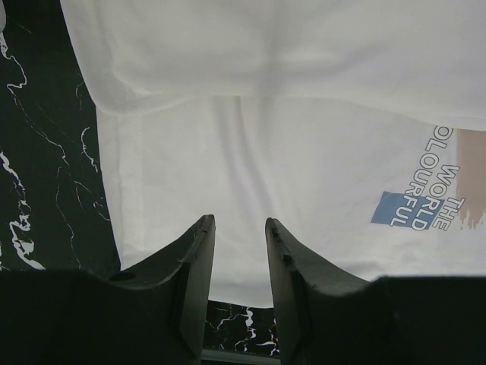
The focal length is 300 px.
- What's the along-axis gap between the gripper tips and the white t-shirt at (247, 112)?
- 9.5 centimetres
